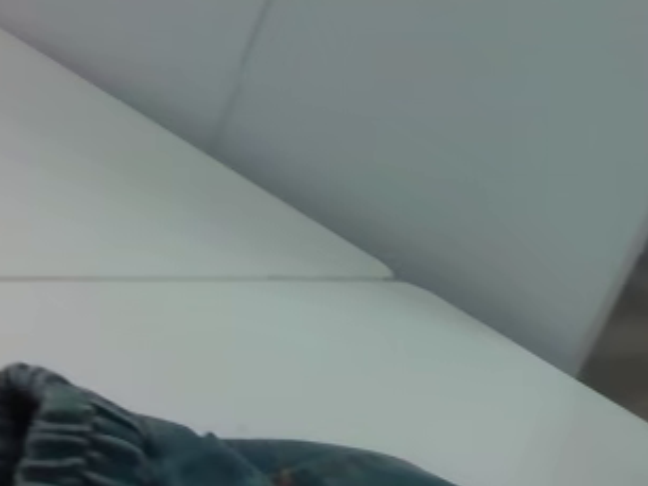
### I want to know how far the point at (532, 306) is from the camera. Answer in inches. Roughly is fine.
The depth is 38in.

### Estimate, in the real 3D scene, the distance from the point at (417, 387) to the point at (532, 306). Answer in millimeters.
Around 242mm.

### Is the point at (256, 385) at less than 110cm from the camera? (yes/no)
Yes

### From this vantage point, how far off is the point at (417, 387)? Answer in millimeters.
Its depth is about 736mm.

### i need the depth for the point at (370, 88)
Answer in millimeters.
1016mm.

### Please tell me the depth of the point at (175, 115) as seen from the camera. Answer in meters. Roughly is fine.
Looks like 1.11m.

